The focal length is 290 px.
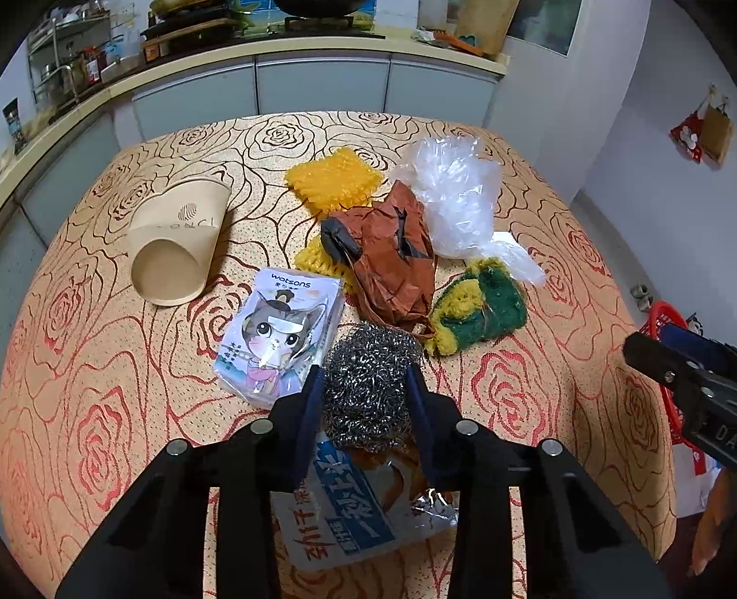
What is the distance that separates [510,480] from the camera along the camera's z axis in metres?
0.062

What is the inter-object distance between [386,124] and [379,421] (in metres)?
0.374

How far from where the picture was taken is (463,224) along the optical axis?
177mm

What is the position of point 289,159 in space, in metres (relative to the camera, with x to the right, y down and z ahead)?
(-0.082, -0.147, 0.268)

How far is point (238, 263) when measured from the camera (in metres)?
0.185

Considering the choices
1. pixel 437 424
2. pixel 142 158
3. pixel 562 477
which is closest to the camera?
pixel 562 477

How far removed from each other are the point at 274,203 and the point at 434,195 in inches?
5.18

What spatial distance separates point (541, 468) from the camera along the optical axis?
56 millimetres

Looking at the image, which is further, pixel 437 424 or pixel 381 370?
pixel 381 370

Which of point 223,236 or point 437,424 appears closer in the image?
point 437,424

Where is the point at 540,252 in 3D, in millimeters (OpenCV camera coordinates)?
(159, -44, 230)

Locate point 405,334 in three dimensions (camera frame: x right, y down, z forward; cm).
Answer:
(1.7, 1.6, 13.1)

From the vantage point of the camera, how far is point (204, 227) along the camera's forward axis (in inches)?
6.22

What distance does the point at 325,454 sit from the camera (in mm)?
121

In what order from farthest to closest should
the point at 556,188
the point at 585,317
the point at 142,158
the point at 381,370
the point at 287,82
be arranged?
1. the point at 556,188
2. the point at 287,82
3. the point at 142,158
4. the point at 585,317
5. the point at 381,370

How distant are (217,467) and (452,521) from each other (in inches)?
4.41

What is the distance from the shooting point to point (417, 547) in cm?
10.0

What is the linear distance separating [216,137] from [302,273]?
0.302 meters

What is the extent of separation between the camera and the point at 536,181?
31.4 cm

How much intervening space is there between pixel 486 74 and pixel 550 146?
1.013ft

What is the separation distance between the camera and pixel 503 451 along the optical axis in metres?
0.065

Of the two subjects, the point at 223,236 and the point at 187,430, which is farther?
the point at 223,236

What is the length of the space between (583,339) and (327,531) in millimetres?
220
